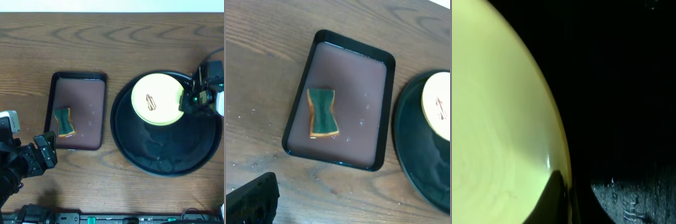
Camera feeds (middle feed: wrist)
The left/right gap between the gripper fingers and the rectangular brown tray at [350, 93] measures 30 millimeters left.
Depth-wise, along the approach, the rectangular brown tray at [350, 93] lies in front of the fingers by 342 millimeters.
